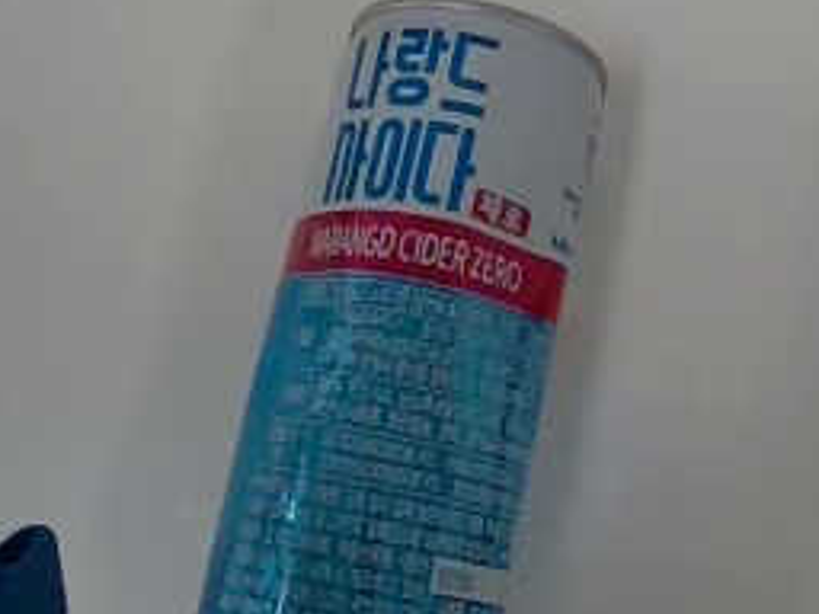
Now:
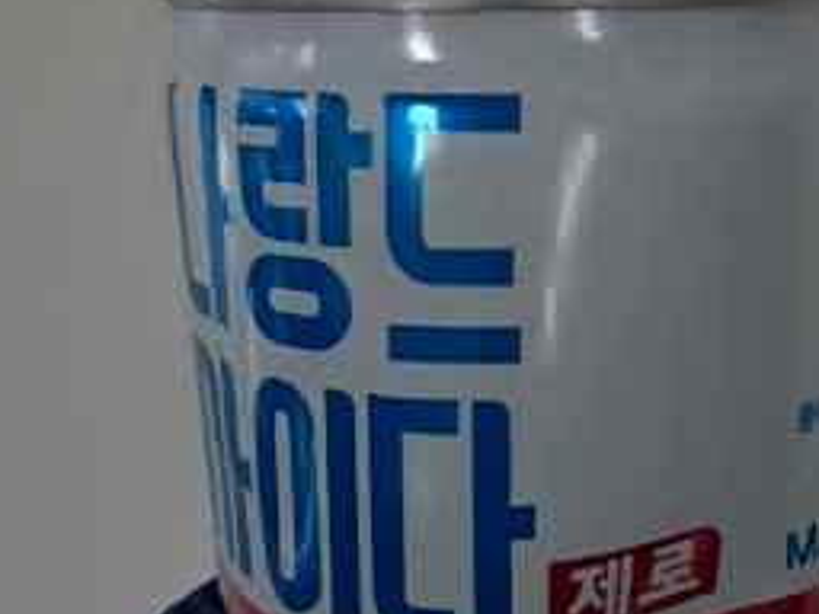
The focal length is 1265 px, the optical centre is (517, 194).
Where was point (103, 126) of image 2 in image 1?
out of view
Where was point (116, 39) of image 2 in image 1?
out of view
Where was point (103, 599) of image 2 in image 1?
out of view
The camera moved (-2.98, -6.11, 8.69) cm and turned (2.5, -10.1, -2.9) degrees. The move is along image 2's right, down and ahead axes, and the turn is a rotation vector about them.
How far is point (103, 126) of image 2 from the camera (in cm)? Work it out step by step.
Match in image 1: out of view, so can't triangulate
Estimated depth ≈ 24.3 cm
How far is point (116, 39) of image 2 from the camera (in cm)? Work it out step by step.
Match in image 1: out of view, so can't triangulate
Estimated depth ≈ 25.0 cm
